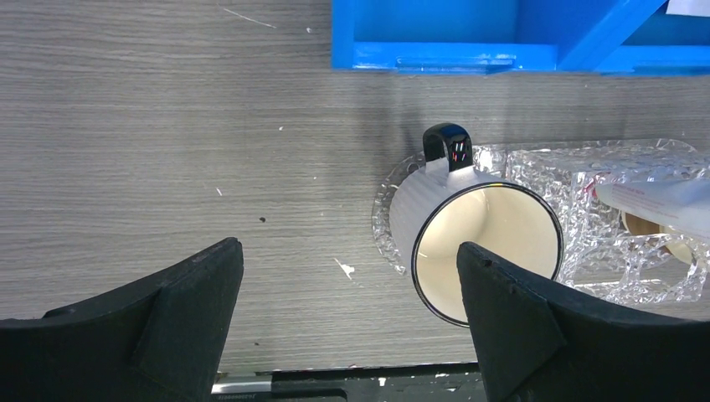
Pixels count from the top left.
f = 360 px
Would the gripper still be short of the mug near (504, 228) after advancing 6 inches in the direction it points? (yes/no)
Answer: No
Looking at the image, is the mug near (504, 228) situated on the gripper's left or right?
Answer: Pretty sure it's right.
